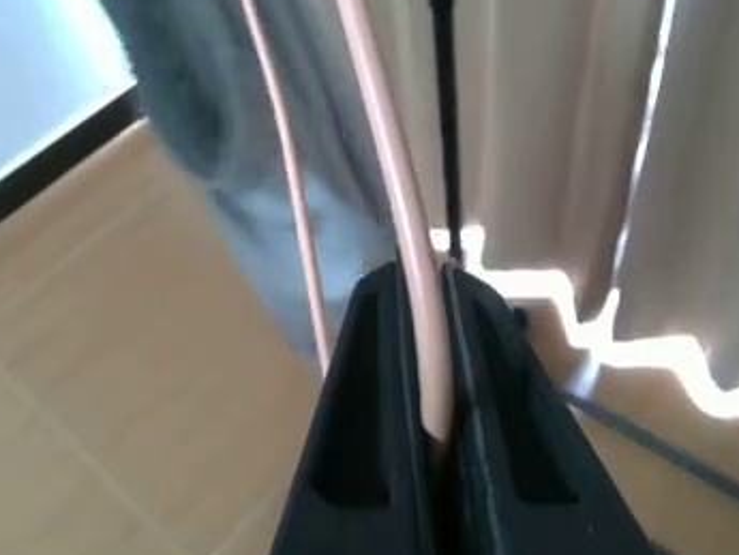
pixel (24, 513) depth value:
4 ft.
line length pixel (168, 221) to pixel (24, 513):
2 ft.
closer to viewer pixel (168, 221) vs pixel (686, 133):
Pixel (686, 133).
pixel (125, 551) depth (from camera):
4 ft.
pixel (129, 256) or pixel (65, 31) nearer camera:
Pixel (129, 256).
d(pixel (686, 133), pixel (129, 256)):
4 ft.
pixel (538, 174) distance from viewpoint:
4 ft.
